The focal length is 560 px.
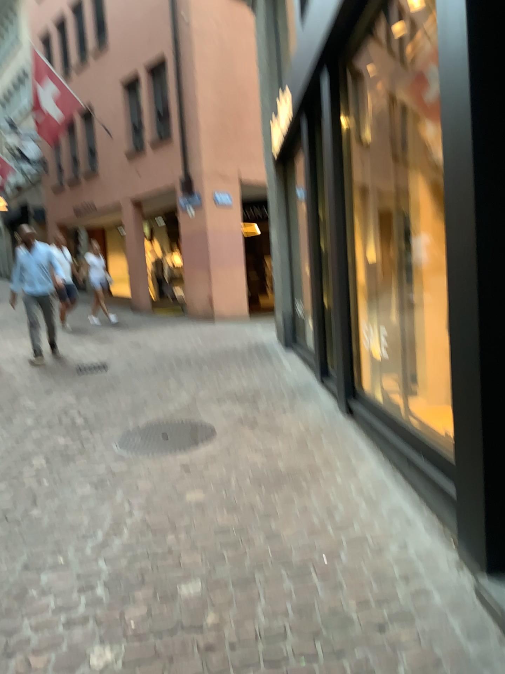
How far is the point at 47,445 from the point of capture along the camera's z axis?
3.98 meters

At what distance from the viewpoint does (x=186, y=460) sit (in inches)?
135

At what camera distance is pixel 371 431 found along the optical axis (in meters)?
3.48

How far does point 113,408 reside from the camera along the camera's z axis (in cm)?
478

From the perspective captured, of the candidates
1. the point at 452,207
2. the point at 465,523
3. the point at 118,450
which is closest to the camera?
the point at 452,207

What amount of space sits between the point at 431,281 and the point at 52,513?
2.88 m

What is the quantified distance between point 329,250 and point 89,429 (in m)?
2.24

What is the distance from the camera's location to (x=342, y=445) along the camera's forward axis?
346 cm

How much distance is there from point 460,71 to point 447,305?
782 mm

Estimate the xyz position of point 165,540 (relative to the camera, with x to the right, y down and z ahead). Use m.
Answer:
(-0.38, 0.94, 2.52)

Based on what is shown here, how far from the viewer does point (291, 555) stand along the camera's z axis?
7.51ft

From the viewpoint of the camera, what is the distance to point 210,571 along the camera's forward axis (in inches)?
87.8

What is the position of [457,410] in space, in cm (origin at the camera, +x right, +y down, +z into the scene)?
(75, 29, 204)

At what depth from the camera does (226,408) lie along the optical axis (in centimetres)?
450

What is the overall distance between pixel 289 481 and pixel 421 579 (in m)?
1.05

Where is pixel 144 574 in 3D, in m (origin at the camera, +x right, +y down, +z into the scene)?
(-0.43, 0.98, 2.25)

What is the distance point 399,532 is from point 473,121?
5.37 feet

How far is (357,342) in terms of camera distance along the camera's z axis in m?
4.07

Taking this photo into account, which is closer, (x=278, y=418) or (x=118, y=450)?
(x=118, y=450)

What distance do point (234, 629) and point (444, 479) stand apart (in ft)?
3.47

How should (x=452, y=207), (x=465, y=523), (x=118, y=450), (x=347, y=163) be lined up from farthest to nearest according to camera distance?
(x=347, y=163) → (x=118, y=450) → (x=465, y=523) → (x=452, y=207)

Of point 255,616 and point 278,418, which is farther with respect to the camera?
point 278,418

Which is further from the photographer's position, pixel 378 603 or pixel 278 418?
pixel 278 418
